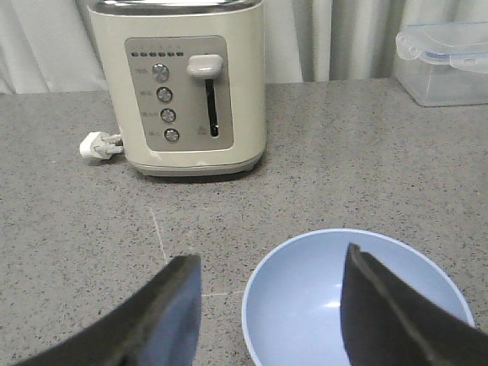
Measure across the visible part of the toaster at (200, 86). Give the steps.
Actual size ≈ 14.0 cm
Opposite edges: (110, 88), (264, 85)
Apparent size = √((264 - 110)² + (88 - 85)²) = 154 px
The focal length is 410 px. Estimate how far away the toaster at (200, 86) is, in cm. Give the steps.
Distance from the camera = focal length × actual size / apparent size = 410 × 14.0 / 154 = 37.3 cm
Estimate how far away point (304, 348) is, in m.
0.278
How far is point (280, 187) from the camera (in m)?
0.429
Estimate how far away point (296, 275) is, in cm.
29.6
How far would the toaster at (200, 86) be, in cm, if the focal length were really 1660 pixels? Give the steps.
Distance from the camera = focal length × actual size / apparent size = 1660 × 14.0 / 154 = 150.9 cm
